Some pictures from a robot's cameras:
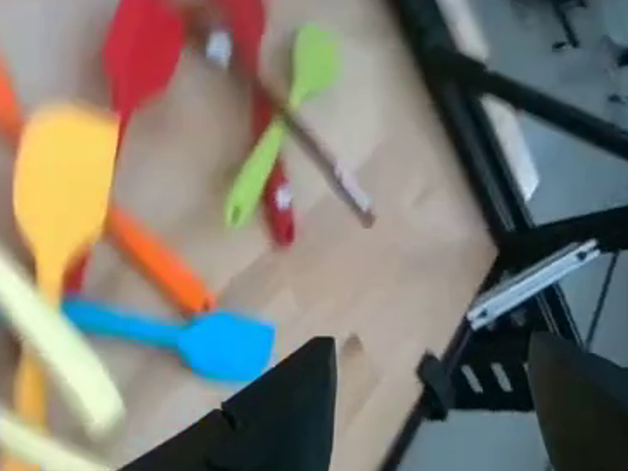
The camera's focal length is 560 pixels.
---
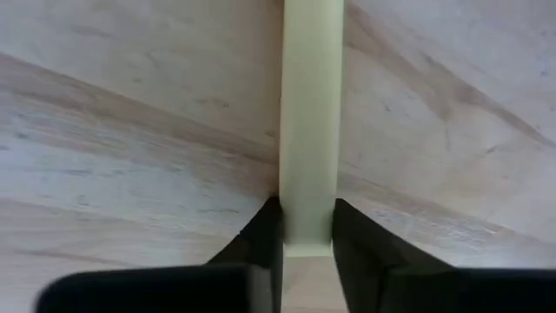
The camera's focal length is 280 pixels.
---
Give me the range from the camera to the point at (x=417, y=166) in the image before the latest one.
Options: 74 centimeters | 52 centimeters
52 centimeters
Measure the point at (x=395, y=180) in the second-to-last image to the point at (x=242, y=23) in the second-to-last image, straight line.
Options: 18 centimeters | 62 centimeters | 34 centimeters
18 centimeters
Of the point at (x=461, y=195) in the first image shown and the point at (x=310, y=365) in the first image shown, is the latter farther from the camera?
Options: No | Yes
No
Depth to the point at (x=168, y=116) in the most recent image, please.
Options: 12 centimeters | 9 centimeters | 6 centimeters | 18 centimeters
9 centimeters
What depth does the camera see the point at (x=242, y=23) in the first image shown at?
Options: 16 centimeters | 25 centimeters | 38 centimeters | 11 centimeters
38 centimeters
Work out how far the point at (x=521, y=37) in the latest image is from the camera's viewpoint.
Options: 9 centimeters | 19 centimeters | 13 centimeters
9 centimeters
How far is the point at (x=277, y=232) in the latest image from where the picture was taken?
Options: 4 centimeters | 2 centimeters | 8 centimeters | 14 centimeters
8 centimeters
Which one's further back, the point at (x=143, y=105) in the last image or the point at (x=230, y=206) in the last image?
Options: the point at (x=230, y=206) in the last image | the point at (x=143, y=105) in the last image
the point at (x=230, y=206) in the last image
